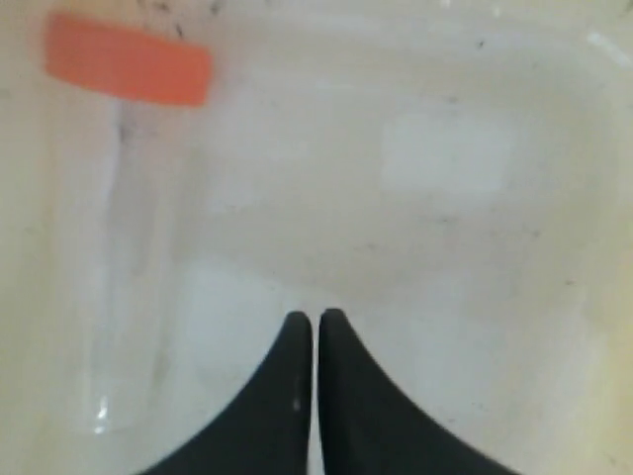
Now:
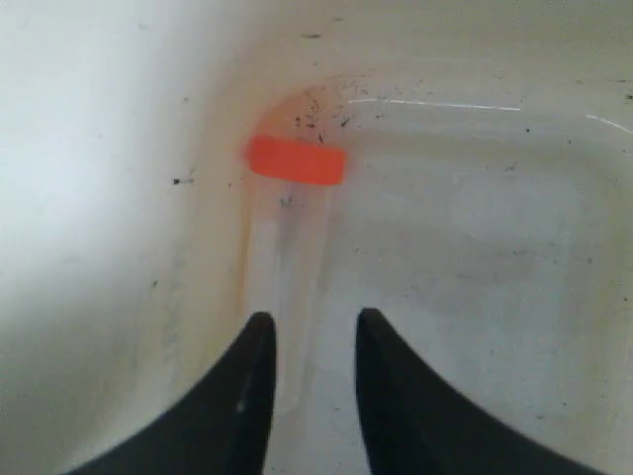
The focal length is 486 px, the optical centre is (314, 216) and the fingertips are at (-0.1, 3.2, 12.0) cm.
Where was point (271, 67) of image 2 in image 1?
out of view
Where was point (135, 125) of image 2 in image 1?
out of view
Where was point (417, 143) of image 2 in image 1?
[327, 51]
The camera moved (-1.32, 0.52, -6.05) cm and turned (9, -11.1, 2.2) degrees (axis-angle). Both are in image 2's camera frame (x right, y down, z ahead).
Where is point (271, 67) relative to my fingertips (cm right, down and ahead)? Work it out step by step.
In image 1: out of view, so can't triangulate
Depth: about 14.4 cm
Right of the camera = (x - centre x) * depth / focal length = (271 - 314) * 14.4 / 486 = -1.3 cm
Down from the camera = (y - centre y) * depth / focal length = (67 - 216) * 14.4 / 486 = -4.4 cm
Offset = (right, down, depth) - fingertips = (-1.3, -4.4, 14.4) - (-0.1, 3.2, 12.0) = (-1.2, -7.6, 2.4) cm
Would the fingertips close on that exact spot? no
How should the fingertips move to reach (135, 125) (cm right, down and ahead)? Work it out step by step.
In image 1: out of view, so can't triangulate
Depth: about 11.3 cm
Right of the camera = (x - centre x) * depth / focal length = (135 - 314) * 11.3 / 486 = -4.2 cm
Down from the camera = (y - centre y) * depth / focal length = (125 - 216) * 11.3 / 486 = -2.1 cm
Offset = (right, down, depth) - fingertips = (-4.2, -2.1, 11.3) - (-0.1, 3.2, 12.0) = (-4.1, -5.3, -0.7) cm
Would the fingertips close on that exact spot? no
